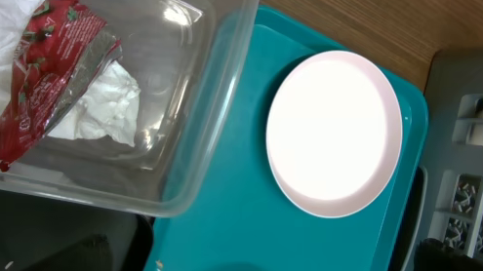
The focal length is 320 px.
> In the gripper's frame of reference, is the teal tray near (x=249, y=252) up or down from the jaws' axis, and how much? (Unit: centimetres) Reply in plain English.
The up/down offset of the teal tray near (x=249, y=252) from the tool axis, in the end effector's frame, is 19cm down.
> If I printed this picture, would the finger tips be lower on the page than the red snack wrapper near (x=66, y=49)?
Yes.
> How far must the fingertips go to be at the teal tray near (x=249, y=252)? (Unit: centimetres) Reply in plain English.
From the fingertips, the distance to the teal tray near (x=249, y=252) comes to 27cm.
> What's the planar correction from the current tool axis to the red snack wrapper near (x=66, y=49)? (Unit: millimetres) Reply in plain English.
In the gripper's own frame, pointing the fingers straight at the red snack wrapper near (x=66, y=49) calls for a shift of 133mm to the left and 33mm up.
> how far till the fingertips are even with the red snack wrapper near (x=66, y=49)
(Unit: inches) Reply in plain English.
Moving straight along its axis, the tool tip reaches the level of the red snack wrapper near (x=66, y=49) after 6in.
